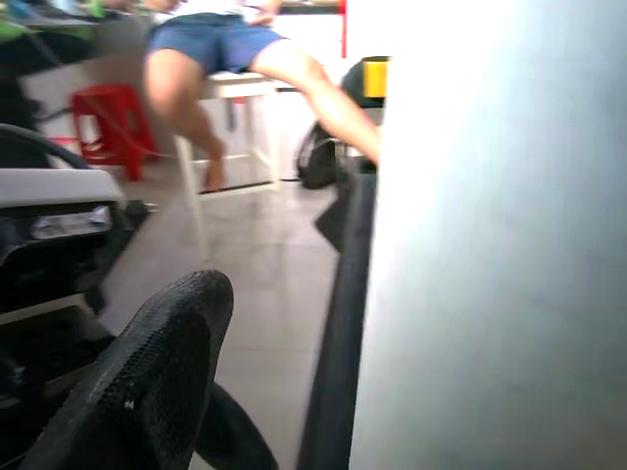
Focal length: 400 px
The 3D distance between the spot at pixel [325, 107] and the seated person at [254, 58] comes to 22cm.
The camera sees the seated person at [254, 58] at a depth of 100cm.
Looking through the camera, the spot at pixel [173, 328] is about 7cm away.
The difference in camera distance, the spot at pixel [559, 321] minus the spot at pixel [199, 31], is -91cm.
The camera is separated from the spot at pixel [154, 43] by 97cm.
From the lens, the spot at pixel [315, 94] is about 99cm away.
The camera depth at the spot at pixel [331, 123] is 100cm.
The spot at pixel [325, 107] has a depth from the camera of 99cm.
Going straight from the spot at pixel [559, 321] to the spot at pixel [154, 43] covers 110cm.
